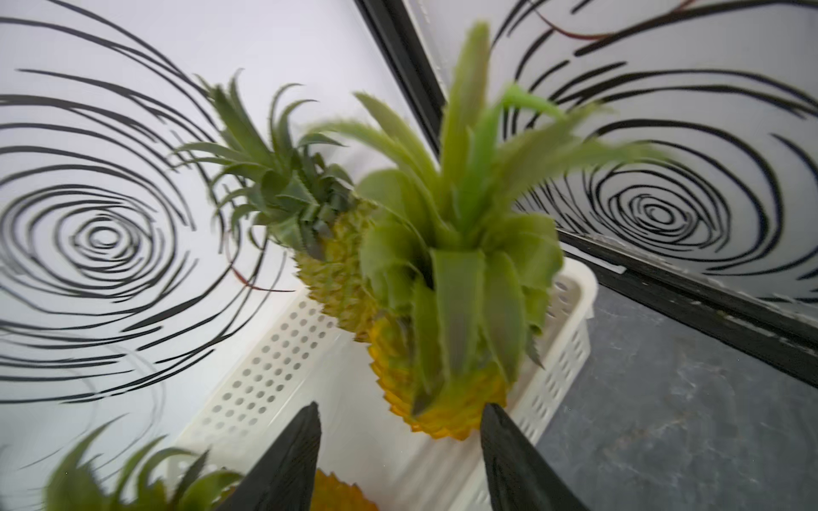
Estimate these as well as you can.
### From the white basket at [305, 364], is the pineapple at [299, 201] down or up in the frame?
Up

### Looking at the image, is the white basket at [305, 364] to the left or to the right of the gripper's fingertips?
Left

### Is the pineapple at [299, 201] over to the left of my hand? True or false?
True

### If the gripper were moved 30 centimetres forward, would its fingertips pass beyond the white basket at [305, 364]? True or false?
True

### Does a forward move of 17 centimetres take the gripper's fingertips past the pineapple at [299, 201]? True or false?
True

